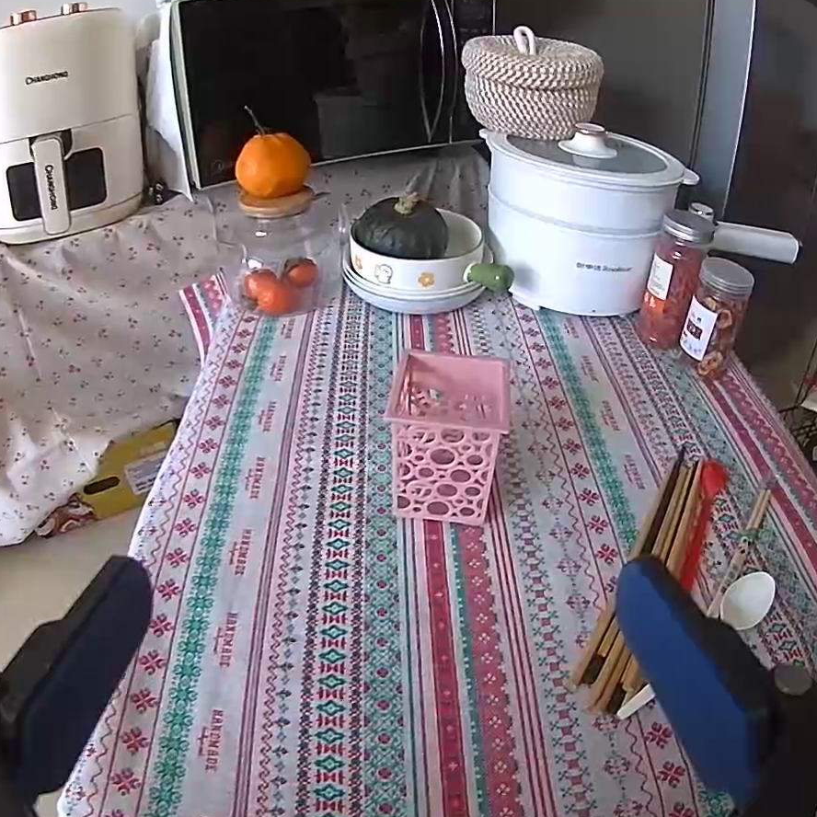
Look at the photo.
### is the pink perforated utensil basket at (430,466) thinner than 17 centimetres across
Yep.

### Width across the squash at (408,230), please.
10.1 centimetres.

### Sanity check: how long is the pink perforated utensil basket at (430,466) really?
11.8 centimetres.

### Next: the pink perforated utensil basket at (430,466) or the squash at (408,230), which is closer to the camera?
The pink perforated utensil basket.

